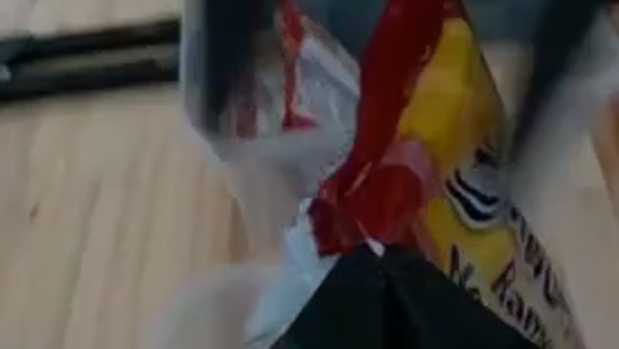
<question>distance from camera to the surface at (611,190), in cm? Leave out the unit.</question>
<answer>52.0</answer>
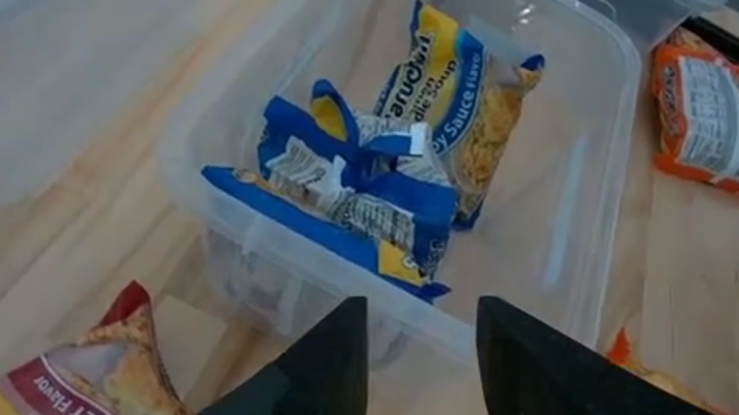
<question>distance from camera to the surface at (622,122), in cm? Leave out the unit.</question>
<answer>29.0</answer>
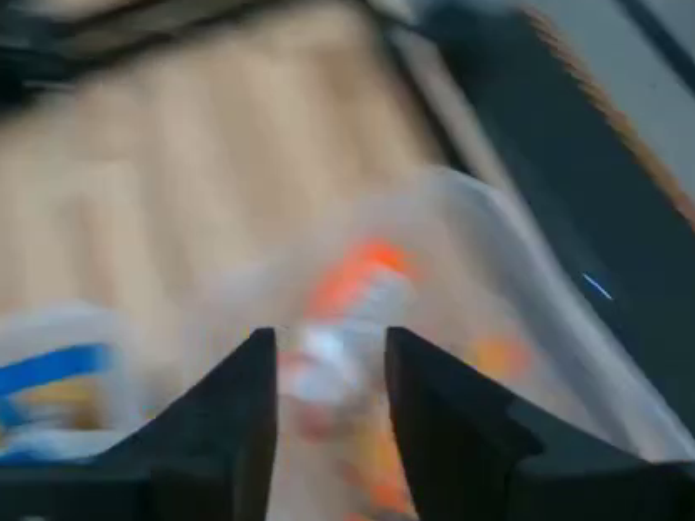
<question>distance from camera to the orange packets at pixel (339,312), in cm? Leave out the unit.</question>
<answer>31.6</answer>
